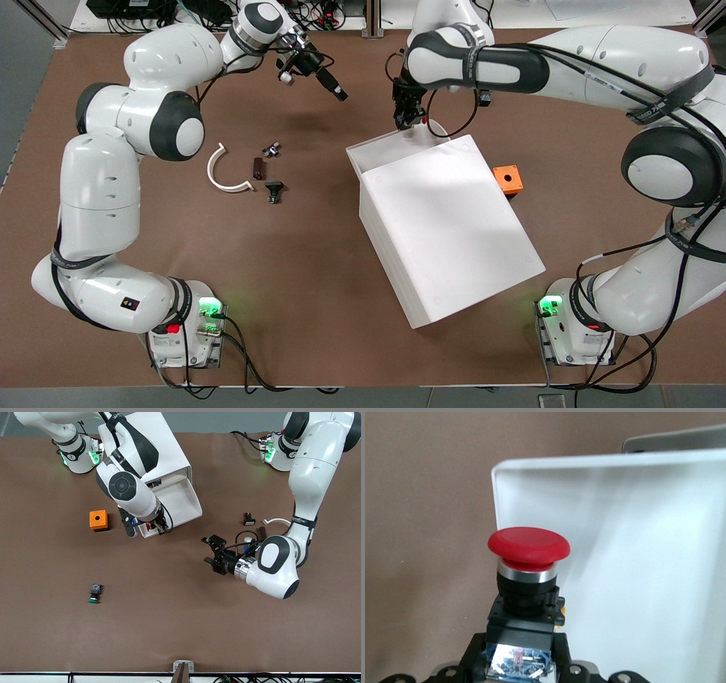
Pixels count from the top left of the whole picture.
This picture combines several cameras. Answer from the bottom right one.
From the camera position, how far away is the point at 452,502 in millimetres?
320

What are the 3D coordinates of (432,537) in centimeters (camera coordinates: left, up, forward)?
(13.6, 1.2, 33.1)

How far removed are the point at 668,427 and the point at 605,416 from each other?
79 mm

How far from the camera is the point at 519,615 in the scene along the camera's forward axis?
0.441ft

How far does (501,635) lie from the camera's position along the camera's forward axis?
136mm

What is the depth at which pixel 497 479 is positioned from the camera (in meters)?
0.196

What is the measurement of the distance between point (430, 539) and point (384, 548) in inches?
2.19

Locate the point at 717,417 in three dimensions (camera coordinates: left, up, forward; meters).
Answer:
(-0.203, 0.154, 0.330)

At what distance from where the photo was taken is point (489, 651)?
14.0 cm

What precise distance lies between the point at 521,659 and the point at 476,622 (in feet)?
0.847

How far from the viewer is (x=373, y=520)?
31.4 cm

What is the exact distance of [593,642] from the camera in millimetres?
242

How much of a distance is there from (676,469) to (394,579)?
0.330m

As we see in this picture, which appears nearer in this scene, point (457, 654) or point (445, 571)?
point (445, 571)

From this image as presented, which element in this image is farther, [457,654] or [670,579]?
[457,654]

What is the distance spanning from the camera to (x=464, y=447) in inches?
11.88

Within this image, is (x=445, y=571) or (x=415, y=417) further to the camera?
(x=445, y=571)
